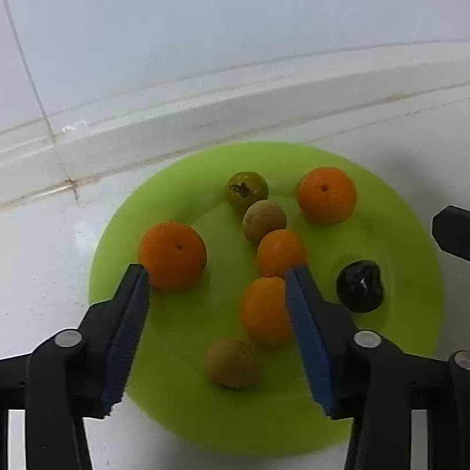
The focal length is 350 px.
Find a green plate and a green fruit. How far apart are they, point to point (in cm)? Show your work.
Green plate: pixel (276, 418), depth: about 14.3 cm
Green fruit: pixel (248, 186), depth: about 23.1 cm
Difference in the image plane: about 11.4 cm
Depth difference = 23.1 - 14.3 = 8.8 cm
Total distance = sqrt(difference in the image plane^2 + depth difference^2) = sqrt(11.4^2 + 8.8^2) = 14.4 cm
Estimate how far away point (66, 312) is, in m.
0.201
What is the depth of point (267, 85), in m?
0.292
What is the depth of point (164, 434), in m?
0.150
